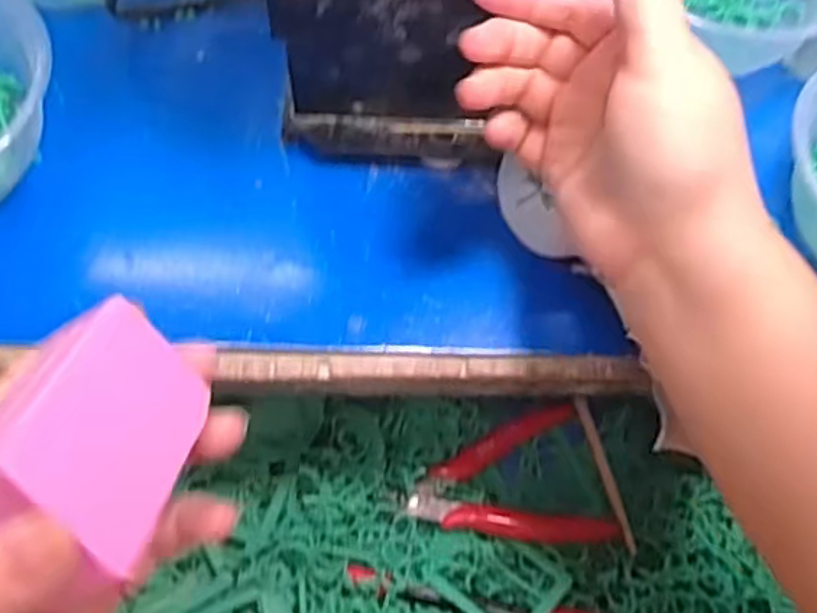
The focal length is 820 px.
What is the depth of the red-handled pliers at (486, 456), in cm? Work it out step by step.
Opposite edges: (416, 519), (615, 519)
Real size parallel to the image plane ≈ 10.9 cm
Size in the image = 615 - 416 = 199 px
Distance = focal length * real size / size in the image = 820 * 10.9 / 199 = 44.9 cm
